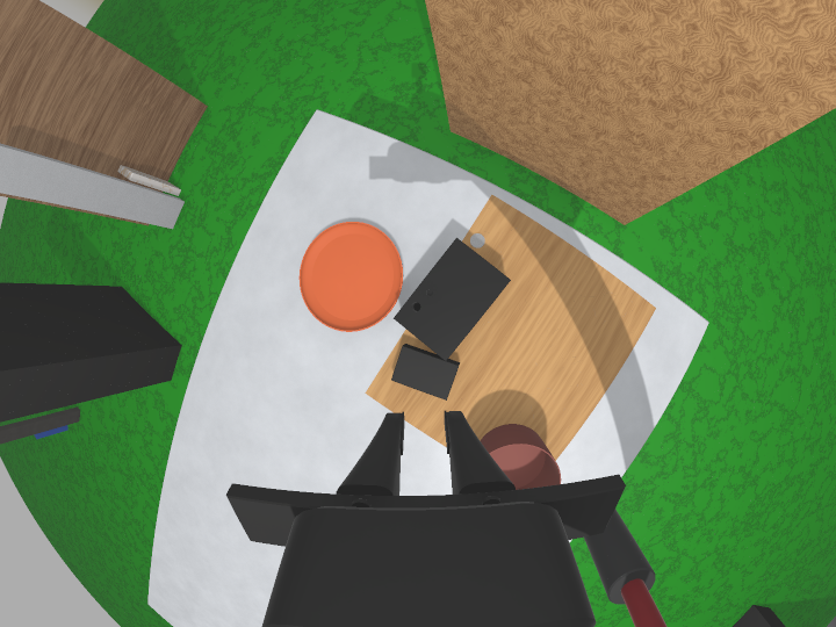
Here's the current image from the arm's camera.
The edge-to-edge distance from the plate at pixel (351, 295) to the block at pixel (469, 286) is 15 mm.
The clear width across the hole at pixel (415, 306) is 11 mm.
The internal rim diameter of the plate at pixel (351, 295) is 144 mm.
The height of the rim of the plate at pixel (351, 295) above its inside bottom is 11 mm.
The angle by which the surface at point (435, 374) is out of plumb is 90°.
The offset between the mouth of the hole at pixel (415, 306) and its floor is 16 mm.
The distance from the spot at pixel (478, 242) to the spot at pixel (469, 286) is 84 mm.
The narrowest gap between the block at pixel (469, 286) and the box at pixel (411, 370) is 6 mm.
